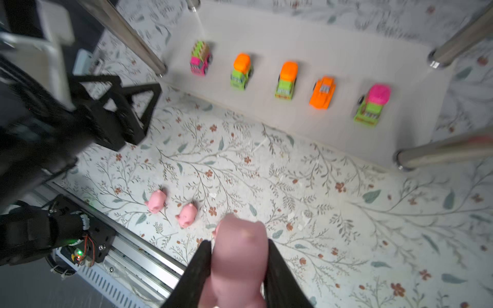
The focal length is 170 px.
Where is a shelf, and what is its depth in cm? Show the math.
Position in the image: (293, 39)
Endpoints: (176, 28), (438, 117)
Apparent span = √((438 − 176)² + (117 − 28)²) = 277 px
Real span ≈ 49.5 cm
Distance = focal length × real span / apparent span = 170 × 49.5 / 277 = 30.4 cm
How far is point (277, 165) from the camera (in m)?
0.349
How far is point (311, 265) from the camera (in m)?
0.305
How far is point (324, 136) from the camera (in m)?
0.277
